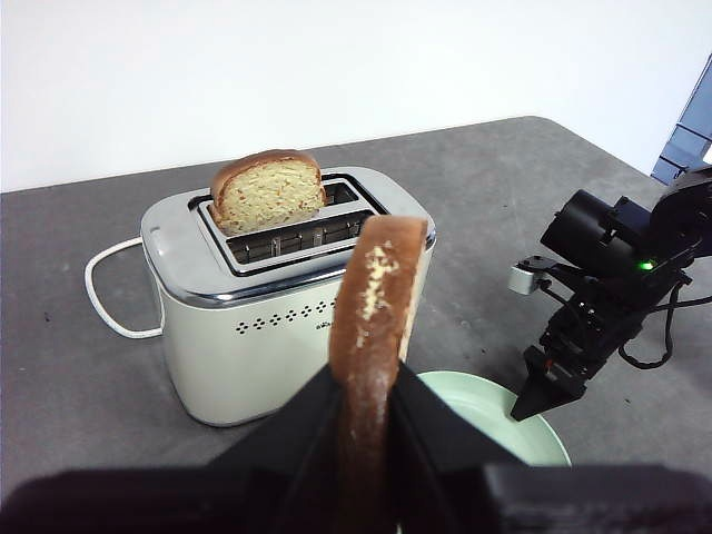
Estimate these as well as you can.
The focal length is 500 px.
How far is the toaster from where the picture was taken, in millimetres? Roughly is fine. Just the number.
378

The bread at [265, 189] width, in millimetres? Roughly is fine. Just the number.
64

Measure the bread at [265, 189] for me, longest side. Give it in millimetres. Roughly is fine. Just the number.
97

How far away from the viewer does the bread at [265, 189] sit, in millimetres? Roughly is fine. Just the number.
450

